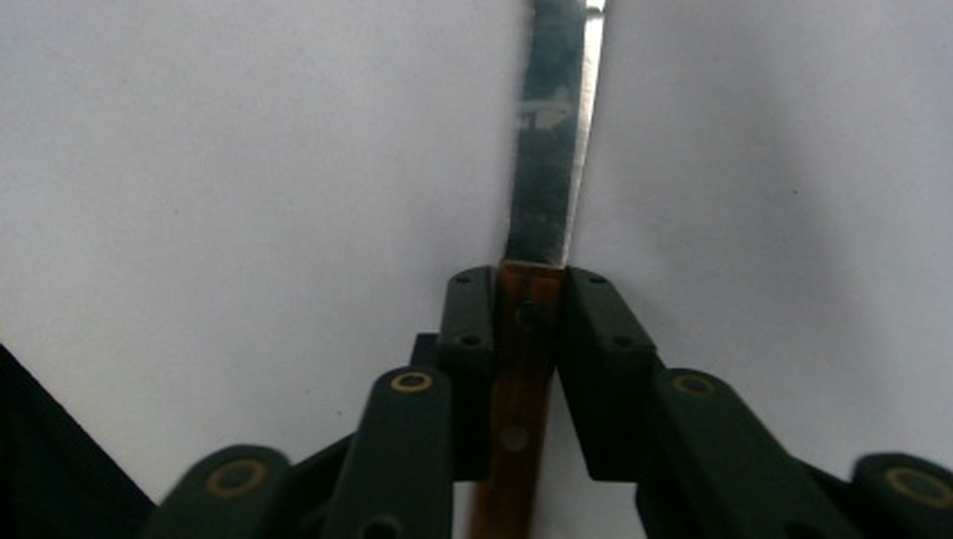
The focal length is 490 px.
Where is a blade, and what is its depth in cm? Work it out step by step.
Location: (558, 102)
Edge pixels: (520, 126), (586, 134)
Size in the image = √((586 - 520)² + (134 - 126)²) = 66 px
Actual size ≈ 1.1 cm
Distance = focal length · actual size / size in the image = 490 · 1.1 / 66 = 8.2 cm
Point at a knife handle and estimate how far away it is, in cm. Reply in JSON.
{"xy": [527, 281], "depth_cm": 8.1}
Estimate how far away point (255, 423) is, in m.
0.11
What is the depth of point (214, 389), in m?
0.11
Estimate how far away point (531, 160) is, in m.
0.08
